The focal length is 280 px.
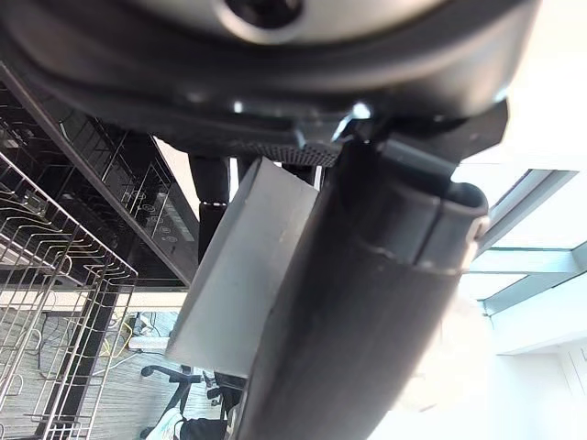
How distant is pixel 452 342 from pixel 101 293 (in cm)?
69.1

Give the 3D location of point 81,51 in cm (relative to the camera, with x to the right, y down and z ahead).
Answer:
(-3.4, -2.7, 4.1)

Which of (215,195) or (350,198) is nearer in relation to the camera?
(350,198)

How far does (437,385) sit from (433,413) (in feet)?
0.041

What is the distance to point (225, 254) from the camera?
8.4cm

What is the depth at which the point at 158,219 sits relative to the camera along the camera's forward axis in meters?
0.413

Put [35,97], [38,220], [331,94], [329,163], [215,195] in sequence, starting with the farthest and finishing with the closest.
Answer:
[38,220] → [35,97] → [215,195] → [329,163] → [331,94]

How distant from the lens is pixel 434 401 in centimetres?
9.9

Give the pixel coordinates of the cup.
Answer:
(239, 275)

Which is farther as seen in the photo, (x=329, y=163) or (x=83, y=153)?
(x=83, y=153)

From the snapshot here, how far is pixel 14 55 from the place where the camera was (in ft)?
0.143

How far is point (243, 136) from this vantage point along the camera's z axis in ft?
0.188

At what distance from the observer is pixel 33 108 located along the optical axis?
0.245 m

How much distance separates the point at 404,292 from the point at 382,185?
21mm

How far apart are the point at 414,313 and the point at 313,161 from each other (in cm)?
6.2

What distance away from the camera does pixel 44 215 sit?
412 millimetres

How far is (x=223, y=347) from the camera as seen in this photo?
3.43 inches

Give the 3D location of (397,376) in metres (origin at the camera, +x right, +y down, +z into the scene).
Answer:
(0.020, 0.032, 0.061)
